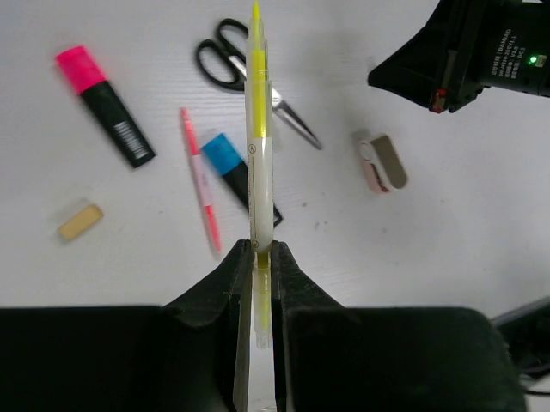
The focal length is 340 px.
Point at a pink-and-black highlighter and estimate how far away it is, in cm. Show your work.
Location: (79, 68)
Endpoints: (93, 114), (118, 97)
Span in pixels = sqrt((118 - 93)^2 + (114 - 97)^2) = 30 px
True span: about 2.4 cm
Depth = focal length * true span / span in pixels = 340 * 2.4 / 30 = 27.2 cm
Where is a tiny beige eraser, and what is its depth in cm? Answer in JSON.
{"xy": [90, 215], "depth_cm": 27.0}
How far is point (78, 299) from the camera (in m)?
0.288
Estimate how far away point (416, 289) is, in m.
0.418
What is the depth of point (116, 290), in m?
0.298
